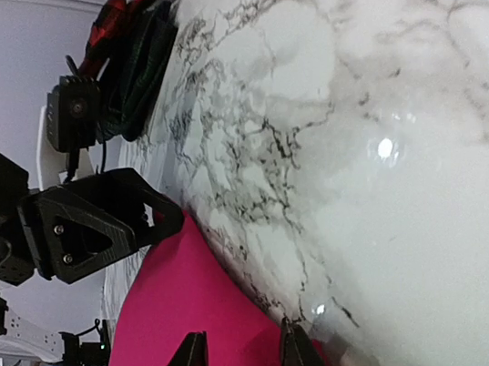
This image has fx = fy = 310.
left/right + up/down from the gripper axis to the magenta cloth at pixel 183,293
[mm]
33 mm to the left, then 42 mm down.
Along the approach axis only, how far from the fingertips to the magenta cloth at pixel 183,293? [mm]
Approximately 65 mm.
